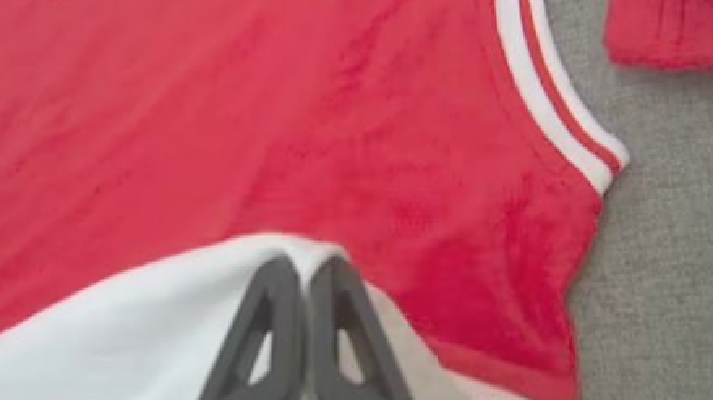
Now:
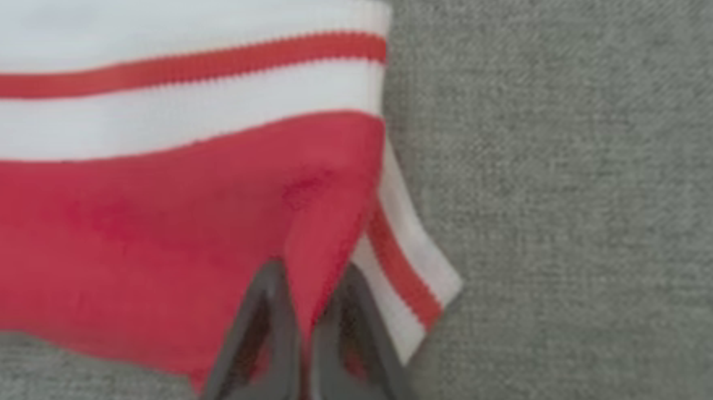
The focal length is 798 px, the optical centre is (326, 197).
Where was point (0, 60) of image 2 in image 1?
hidden
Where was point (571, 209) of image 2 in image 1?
out of view
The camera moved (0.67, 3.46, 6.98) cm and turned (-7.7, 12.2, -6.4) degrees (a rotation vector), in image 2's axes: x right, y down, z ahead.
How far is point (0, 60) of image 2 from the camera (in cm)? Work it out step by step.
In image 1: hidden, so can't triangulate
Depth ≈ 11.7 cm
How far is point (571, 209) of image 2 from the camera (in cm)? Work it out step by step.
In image 1: out of view, so can't triangulate
Depth ≈ 10.9 cm
